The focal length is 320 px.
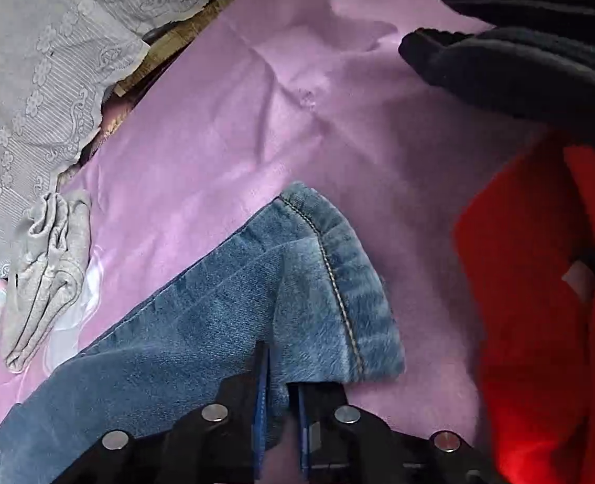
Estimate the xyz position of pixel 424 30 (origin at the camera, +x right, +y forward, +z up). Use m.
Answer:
(0.063, 0.125, 0.105)

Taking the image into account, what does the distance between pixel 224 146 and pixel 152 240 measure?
9.5 cm

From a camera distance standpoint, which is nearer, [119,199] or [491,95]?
[491,95]

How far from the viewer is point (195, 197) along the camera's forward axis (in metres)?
0.236

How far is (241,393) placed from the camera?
0.284 ft

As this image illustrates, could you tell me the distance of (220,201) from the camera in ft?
0.708

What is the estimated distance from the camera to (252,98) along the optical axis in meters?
0.249

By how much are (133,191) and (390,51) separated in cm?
27.2

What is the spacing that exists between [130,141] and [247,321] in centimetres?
35.3

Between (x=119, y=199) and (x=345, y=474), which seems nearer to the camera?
(x=345, y=474)

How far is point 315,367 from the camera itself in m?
0.097

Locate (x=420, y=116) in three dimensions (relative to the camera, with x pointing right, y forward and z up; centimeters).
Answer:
(6.1, 14.5, 6.3)

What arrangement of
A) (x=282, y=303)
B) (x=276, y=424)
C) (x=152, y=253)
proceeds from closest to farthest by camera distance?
(x=276, y=424) < (x=282, y=303) < (x=152, y=253)

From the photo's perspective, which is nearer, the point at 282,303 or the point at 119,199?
the point at 282,303

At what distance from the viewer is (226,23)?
0.341m

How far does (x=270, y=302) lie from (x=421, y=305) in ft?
0.196

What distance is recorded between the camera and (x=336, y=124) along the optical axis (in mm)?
186

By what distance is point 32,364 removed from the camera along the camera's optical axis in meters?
0.294

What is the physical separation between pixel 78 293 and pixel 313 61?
33.3cm

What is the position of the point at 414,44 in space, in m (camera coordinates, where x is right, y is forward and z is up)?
(0.055, 0.123, 0.093)

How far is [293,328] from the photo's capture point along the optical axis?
0.109m

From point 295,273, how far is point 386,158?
0.236ft

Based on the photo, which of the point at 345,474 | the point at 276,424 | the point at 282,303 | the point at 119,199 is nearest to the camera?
the point at 345,474
